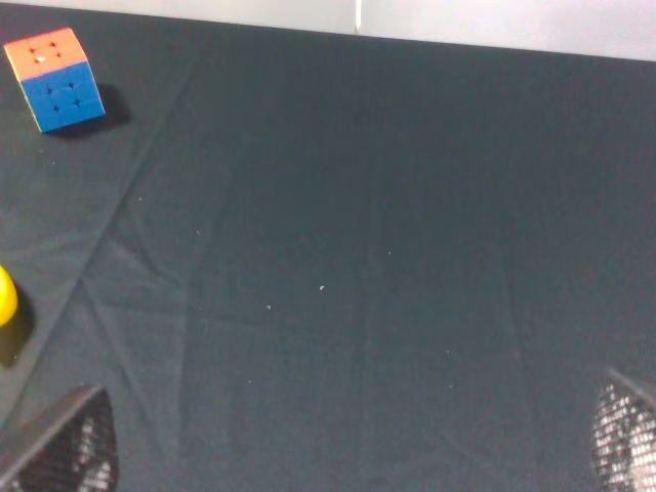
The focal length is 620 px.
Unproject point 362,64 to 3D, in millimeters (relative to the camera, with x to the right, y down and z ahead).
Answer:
(31, -178, 609)

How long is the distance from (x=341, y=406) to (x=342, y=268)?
0.349 ft

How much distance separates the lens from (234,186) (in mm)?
505

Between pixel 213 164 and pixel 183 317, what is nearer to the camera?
pixel 183 317

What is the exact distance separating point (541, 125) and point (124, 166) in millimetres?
359

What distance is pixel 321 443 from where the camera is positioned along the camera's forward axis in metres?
0.37

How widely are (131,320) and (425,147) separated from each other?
0.910 feet

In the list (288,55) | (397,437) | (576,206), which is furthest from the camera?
(288,55)

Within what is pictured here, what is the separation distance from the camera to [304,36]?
0.64 m

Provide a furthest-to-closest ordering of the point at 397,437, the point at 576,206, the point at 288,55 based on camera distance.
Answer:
the point at 288,55 > the point at 576,206 > the point at 397,437

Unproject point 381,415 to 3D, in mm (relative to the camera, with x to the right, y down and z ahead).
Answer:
(32, 104, 384)

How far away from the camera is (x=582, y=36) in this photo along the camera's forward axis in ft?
1.99

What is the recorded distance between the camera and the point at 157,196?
0.50 meters

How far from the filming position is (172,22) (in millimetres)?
652

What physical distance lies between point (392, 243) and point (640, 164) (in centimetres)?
22.6

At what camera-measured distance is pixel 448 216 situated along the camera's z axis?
485mm

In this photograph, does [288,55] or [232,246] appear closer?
[232,246]

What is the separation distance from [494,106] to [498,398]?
287mm

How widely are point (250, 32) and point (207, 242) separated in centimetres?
27.7

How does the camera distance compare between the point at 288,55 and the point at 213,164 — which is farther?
the point at 288,55

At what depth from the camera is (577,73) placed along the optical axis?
1.962ft

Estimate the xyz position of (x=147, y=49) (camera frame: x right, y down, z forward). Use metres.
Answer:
(-0.180, -0.194, 0.621)

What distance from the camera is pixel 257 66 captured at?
0.61 m
